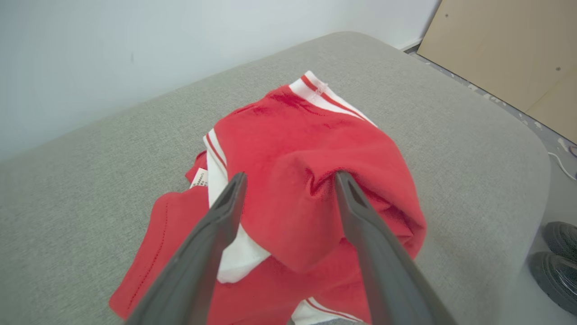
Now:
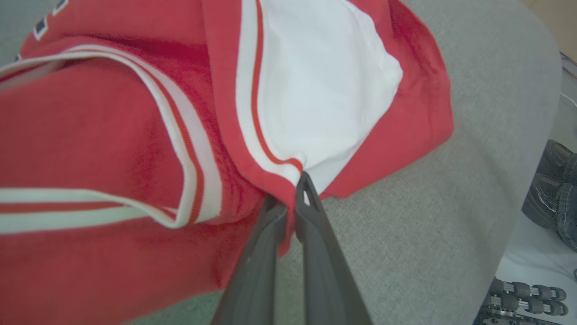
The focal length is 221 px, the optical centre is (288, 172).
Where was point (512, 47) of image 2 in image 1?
[509, 148]
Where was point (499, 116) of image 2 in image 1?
[497, 199]
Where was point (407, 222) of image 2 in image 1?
[429, 267]
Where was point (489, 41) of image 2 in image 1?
[488, 145]
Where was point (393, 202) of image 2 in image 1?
[418, 253]
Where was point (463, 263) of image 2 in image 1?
[473, 304]
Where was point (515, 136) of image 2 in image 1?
[513, 215]
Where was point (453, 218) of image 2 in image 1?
[463, 269]
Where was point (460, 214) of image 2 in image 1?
[468, 267]
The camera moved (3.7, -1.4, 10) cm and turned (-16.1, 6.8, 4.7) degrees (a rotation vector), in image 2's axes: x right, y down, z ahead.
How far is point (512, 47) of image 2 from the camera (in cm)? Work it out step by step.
Match in image 1: (509, 148)
Lens distortion: too large to triangulate
Estimated depth ≈ 22.9 cm
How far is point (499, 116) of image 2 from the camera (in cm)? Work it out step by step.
Match in image 1: (497, 199)
Lens distortion: too large to triangulate
Estimated depth ≈ 19.2 cm
